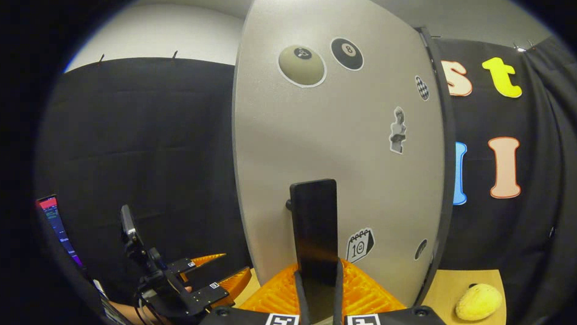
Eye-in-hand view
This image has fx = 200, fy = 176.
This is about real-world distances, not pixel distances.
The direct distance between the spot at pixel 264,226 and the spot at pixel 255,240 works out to 0.013 m.
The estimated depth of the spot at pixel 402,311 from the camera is 0.048 m.
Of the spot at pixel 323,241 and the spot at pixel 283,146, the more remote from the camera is the spot at pixel 283,146.
